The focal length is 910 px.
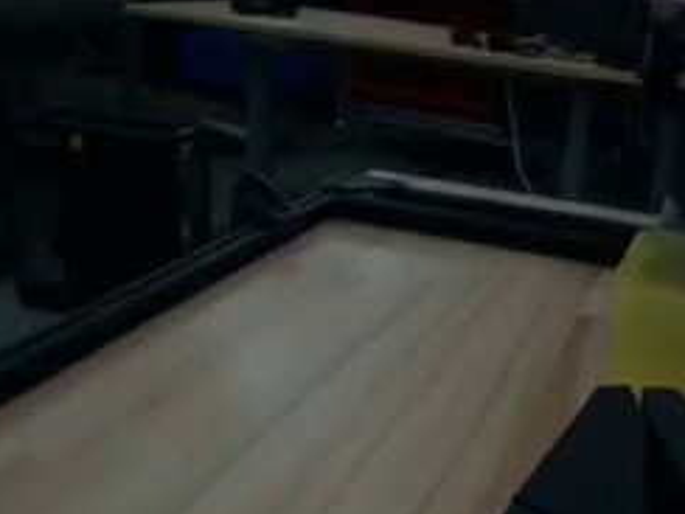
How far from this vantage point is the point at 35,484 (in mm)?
441

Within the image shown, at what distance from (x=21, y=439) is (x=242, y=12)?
2.845 metres

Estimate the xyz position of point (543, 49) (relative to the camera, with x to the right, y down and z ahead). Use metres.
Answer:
(0.638, -0.665, 2.858)

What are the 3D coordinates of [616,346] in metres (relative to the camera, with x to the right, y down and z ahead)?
(0.165, 0.055, 0.531)

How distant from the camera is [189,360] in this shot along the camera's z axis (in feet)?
1.836

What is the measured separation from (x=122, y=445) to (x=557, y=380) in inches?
9.48

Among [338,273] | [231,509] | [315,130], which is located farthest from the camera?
[315,130]

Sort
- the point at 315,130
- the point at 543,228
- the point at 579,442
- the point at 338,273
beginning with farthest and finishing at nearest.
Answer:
the point at 315,130, the point at 543,228, the point at 338,273, the point at 579,442

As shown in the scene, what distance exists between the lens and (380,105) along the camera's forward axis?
4122 mm

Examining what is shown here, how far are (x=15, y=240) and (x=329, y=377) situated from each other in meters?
2.461

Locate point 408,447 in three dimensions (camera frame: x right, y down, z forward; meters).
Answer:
(0.034, 0.097, 0.467)

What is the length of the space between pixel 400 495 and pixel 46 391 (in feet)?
0.681

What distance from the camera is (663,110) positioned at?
57.4 centimetres

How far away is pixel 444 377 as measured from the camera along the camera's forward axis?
541 millimetres

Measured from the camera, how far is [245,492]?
431mm

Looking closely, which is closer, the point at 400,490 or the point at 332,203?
the point at 400,490

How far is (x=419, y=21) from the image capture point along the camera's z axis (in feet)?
12.872

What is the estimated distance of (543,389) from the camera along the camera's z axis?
0.529 meters

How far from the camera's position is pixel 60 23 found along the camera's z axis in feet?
12.288

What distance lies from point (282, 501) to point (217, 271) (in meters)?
0.286

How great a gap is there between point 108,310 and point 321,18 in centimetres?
281.9

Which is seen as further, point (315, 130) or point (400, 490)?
point (315, 130)
